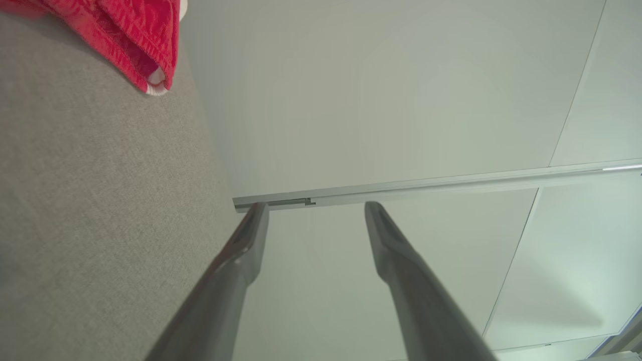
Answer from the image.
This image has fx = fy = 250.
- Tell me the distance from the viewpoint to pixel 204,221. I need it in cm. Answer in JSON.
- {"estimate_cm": 31.0}
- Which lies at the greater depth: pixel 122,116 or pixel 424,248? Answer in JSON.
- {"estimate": "pixel 424,248"}
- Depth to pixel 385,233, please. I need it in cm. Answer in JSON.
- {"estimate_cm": 8.5}
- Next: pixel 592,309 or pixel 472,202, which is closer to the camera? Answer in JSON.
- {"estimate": "pixel 472,202"}
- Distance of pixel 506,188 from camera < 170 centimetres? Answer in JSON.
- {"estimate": true}
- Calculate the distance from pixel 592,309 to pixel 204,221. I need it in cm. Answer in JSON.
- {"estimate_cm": 186.0}
